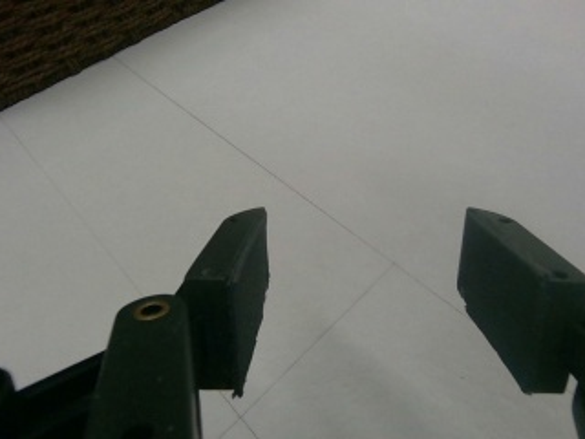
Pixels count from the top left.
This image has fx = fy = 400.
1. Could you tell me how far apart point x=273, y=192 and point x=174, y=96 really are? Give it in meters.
0.122 meters
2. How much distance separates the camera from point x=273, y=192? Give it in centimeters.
22.1 centimeters
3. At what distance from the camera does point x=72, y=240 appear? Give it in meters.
0.221 meters
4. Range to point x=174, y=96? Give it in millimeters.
288 millimeters
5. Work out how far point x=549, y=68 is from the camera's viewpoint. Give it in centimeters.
25.2 centimeters
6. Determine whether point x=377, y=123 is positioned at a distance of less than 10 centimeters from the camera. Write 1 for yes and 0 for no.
0
